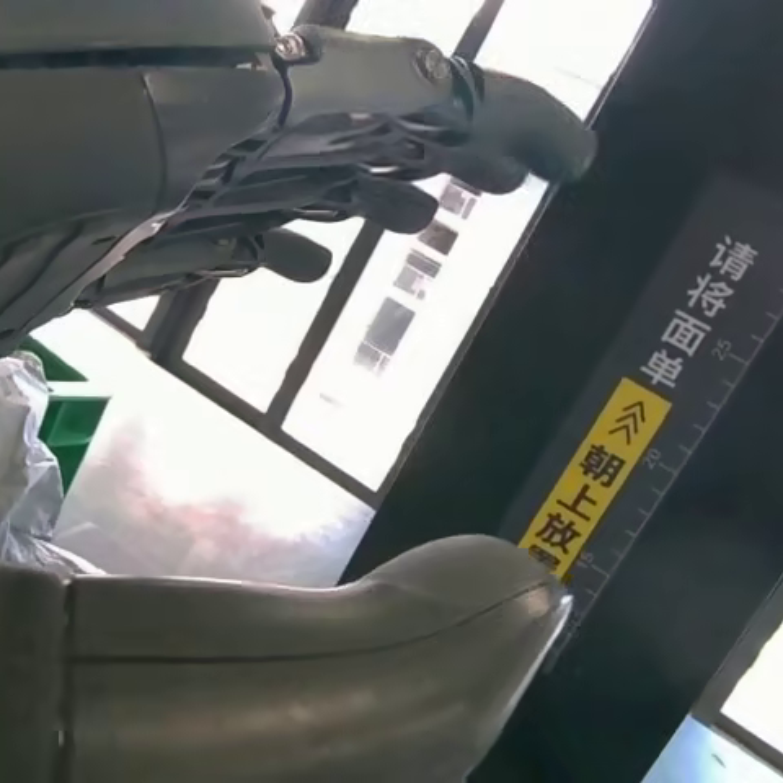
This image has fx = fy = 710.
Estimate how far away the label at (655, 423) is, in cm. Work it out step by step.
Physical size ~ 3.1 cm
Edge pixels: (589, 382), (696, 449)
Size in pixels = sqrt((696 - 589)**2 + (449 - 382)**2) = 126 px
Depth = focal length * physical size / size in pixels = 710 * 3.1 / 126 = 17.5 cm
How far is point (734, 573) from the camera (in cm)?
17.3
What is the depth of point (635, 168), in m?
0.18
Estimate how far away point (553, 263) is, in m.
0.19
